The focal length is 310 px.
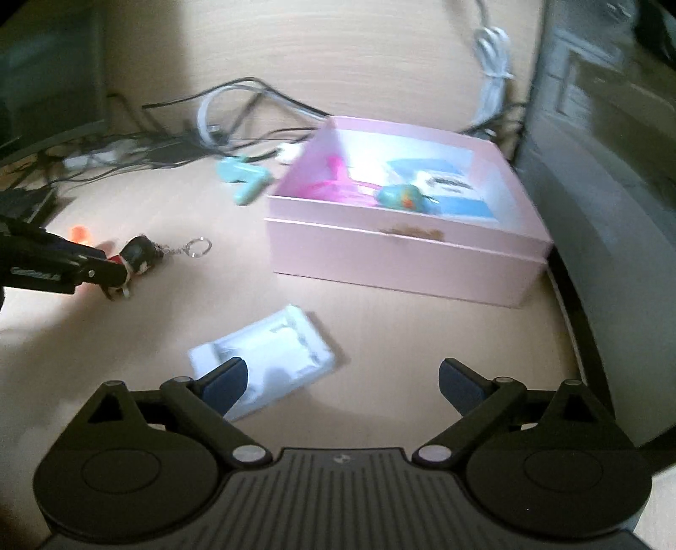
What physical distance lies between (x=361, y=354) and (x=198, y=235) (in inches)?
7.42

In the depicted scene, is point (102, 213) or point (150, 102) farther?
point (150, 102)

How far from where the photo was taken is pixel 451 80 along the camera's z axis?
1.074ft

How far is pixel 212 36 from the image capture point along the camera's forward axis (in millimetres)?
313

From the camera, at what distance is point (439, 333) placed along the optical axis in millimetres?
208

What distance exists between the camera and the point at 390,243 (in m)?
0.205

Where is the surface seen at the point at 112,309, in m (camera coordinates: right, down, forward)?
(-0.189, 0.016, 0.207)

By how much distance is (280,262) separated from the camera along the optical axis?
23.2 centimetres

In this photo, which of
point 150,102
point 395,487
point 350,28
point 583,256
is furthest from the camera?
point 150,102

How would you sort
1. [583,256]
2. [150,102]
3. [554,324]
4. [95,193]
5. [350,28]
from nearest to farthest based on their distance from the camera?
[583,256], [554,324], [350,28], [95,193], [150,102]

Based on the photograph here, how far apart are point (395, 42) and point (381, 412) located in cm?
40.8

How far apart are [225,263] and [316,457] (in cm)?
21.8

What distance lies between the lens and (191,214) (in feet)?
0.966

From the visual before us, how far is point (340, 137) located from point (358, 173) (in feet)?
0.154

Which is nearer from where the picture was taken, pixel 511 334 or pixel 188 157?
pixel 511 334

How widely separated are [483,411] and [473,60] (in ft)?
1.372

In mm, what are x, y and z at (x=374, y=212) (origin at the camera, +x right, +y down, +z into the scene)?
(19, -49, 194)

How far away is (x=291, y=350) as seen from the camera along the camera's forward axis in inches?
7.41

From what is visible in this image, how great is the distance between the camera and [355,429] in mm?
163

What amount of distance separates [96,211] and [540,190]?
1.692 feet

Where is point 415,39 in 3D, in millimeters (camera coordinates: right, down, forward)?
(91, -315, 297)

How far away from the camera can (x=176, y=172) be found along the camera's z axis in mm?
367

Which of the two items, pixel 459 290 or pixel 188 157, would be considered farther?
pixel 188 157
